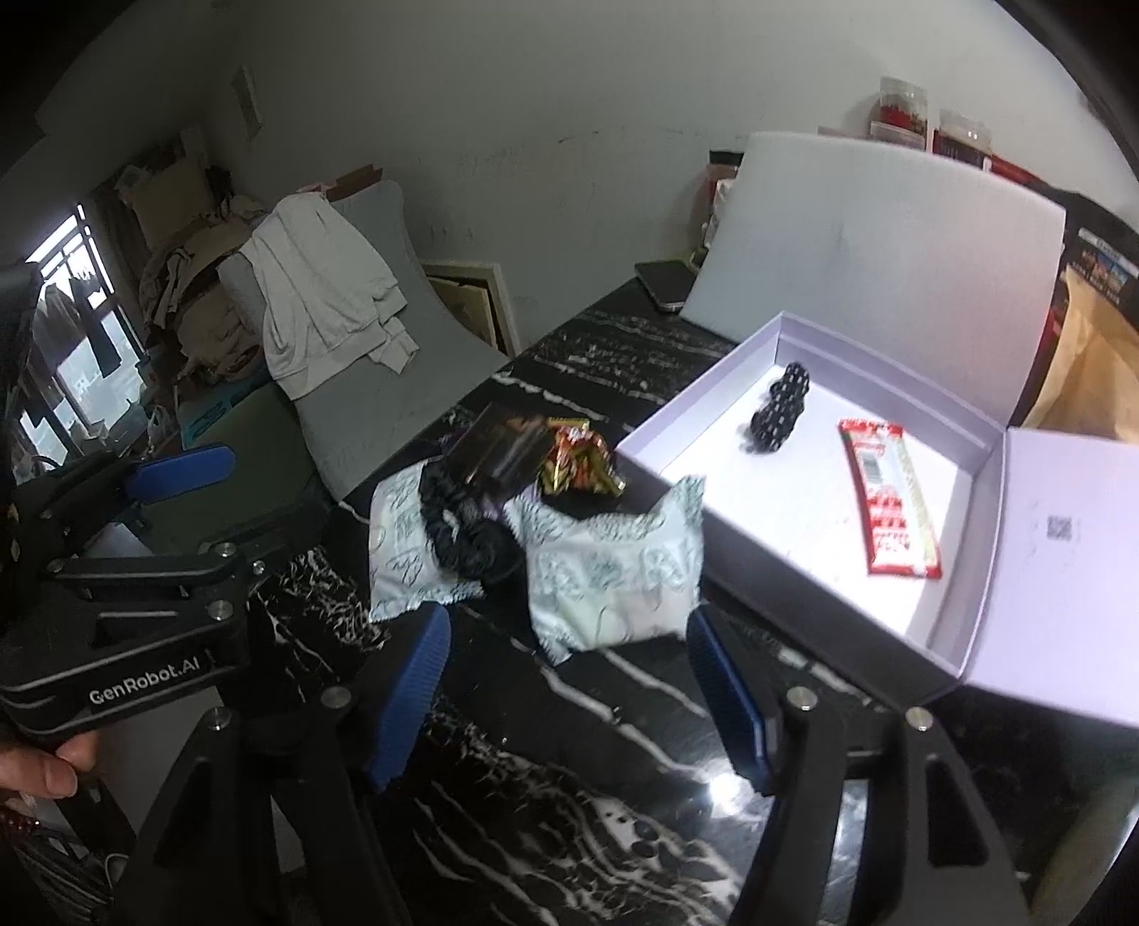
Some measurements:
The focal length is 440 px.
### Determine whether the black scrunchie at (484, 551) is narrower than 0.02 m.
no

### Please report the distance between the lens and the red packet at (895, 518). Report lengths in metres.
0.230 m

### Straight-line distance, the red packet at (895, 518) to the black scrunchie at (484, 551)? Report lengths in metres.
0.260 m

